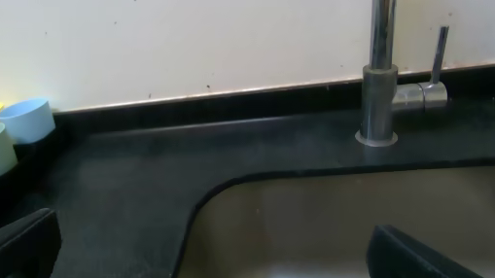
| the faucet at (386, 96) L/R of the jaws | right |
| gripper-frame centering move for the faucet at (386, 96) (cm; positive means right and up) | 19.0, -6.7 |
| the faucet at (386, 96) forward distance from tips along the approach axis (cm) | 26.3 |
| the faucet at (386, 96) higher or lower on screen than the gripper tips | higher |
